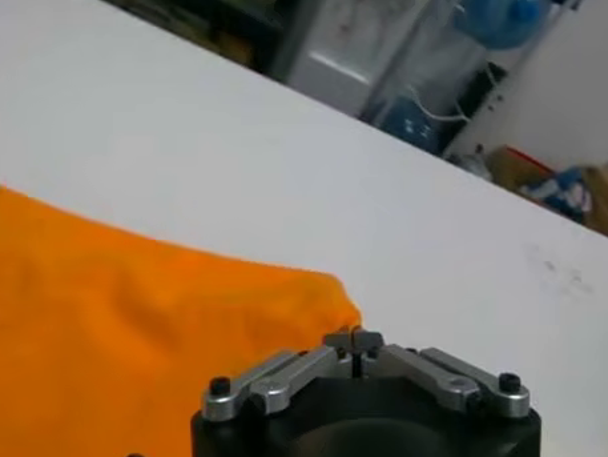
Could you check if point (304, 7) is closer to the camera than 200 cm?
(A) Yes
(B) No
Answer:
A
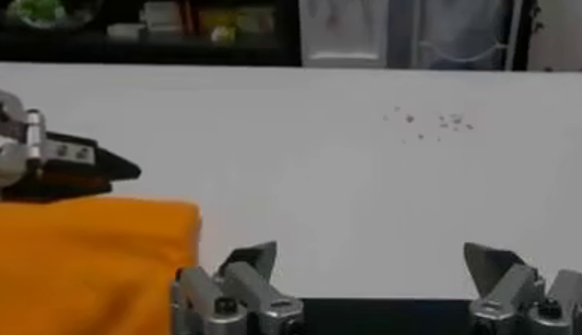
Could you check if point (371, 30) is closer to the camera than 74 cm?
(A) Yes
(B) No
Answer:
B
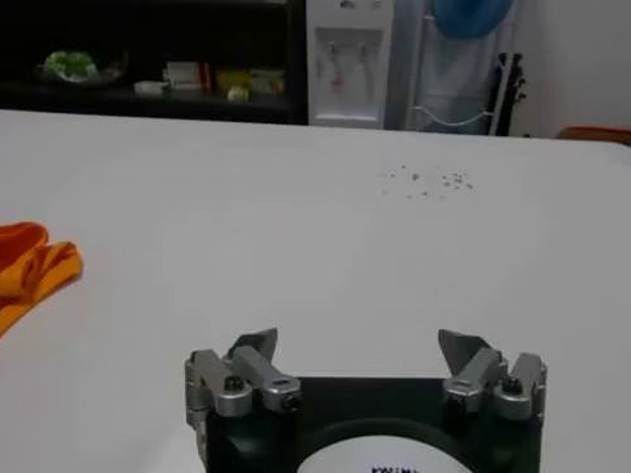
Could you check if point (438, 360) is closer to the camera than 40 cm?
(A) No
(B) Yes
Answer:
B
